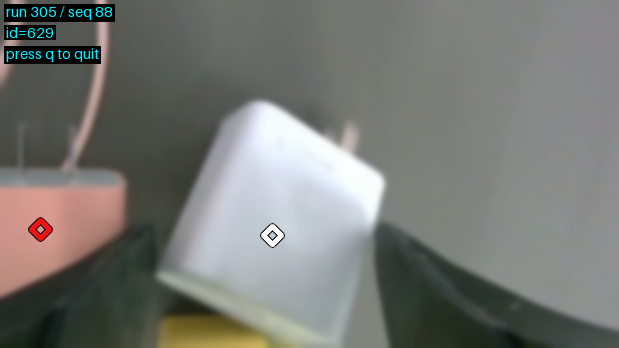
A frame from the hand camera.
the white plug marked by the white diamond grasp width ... 5.3 cm.
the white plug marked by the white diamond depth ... 13.2 cm.
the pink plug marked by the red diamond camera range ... 12.3 cm.
